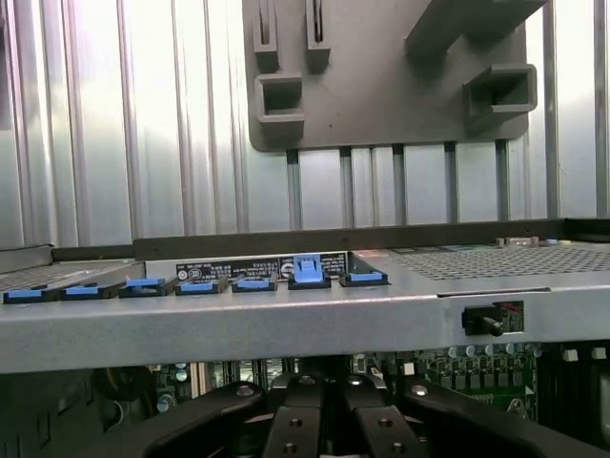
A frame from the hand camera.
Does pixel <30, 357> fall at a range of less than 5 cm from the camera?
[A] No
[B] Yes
A
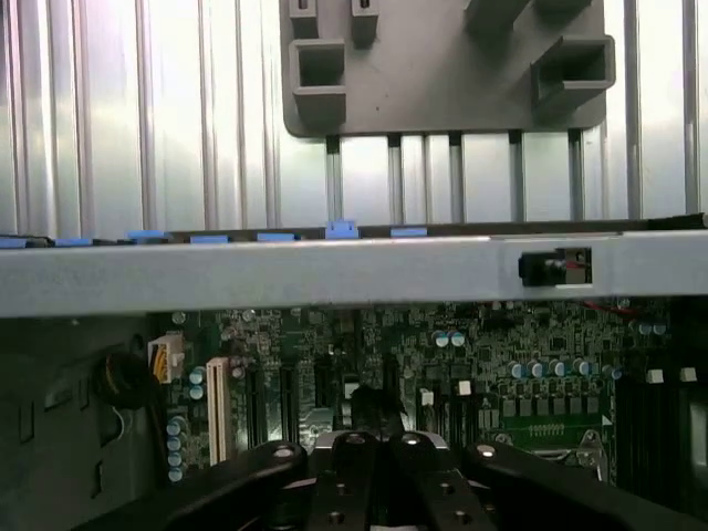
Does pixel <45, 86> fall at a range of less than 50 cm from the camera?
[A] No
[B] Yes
B
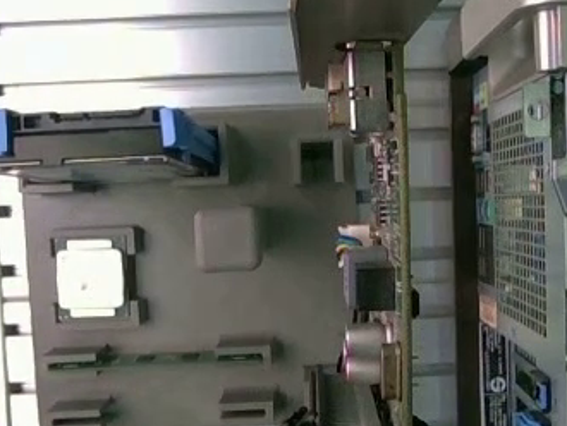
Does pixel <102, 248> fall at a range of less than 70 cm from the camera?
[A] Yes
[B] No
A
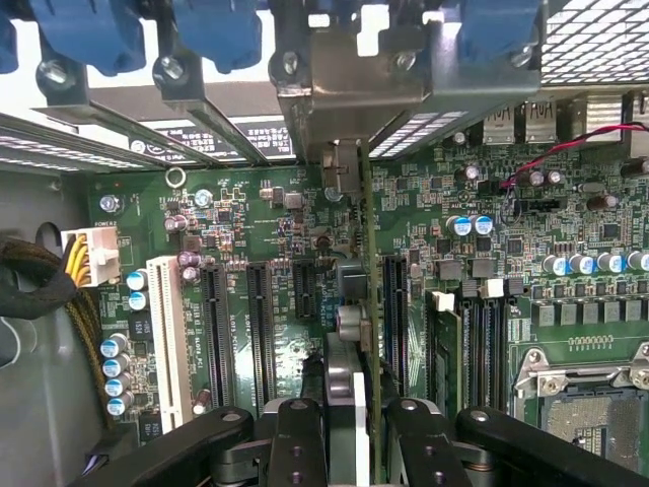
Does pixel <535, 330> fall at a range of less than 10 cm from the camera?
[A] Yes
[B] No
B
